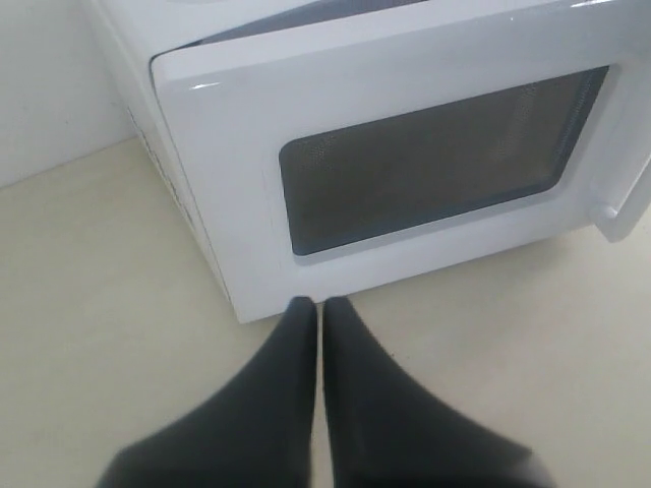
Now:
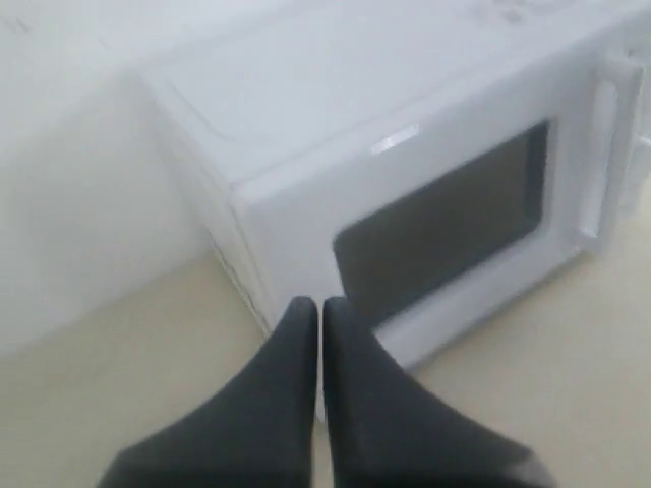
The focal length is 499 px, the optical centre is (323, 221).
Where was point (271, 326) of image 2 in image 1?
[195, 235]
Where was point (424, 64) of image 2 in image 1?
out of view
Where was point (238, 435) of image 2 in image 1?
on the gripper
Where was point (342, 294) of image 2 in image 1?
[282, 210]
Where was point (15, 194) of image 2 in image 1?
out of view
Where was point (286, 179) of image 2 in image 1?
[226, 59]
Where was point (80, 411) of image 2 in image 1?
out of view
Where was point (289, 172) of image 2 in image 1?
[231, 50]
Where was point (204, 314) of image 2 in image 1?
[122, 208]
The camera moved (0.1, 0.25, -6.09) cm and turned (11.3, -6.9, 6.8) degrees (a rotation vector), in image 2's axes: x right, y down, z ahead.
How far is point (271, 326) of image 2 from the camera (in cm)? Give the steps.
Same point in image 1: (195, 235)
Lens distortion: small
With the camera's turn undone = (195, 235) rotated by (-11.3, 6.9, -6.8) degrees = (263, 346)
Shift in y = 346 - 326 = 20 px
Pixels from centre = 346 - 221 = 125 px
Depth = (focal length * move down - pixels from centre * move ahead) / shift = (499 * 0.25 - 125 * (-6.09)) / 20 = (124.75 - (-761.25)) / 20 = 886 / 20 = 44.3 cm
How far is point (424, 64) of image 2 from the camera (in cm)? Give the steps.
Same point in image 1: out of view, so can't triangulate
Estimated depth ≈ 39.6 cm
